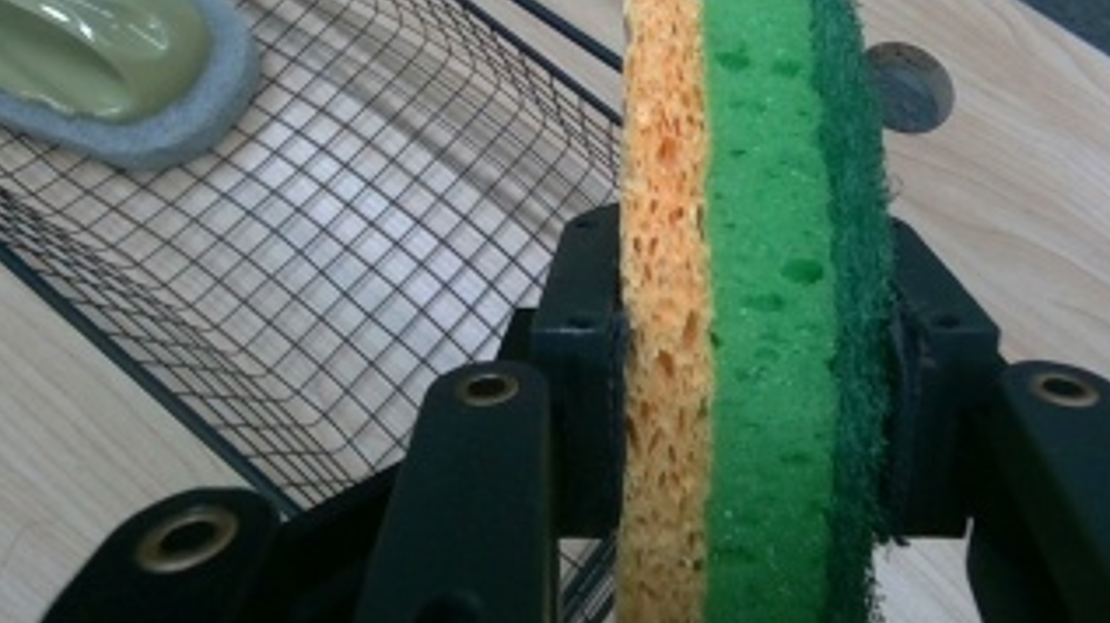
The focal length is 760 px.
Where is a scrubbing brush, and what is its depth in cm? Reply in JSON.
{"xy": [89, 50], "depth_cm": 27.7}
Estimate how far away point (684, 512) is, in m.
0.07
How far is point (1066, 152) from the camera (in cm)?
35.0
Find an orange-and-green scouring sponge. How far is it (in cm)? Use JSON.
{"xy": [754, 169], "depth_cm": 7.9}
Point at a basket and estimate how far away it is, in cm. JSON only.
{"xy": [295, 274], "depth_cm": 28.8}
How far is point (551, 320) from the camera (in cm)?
7.5
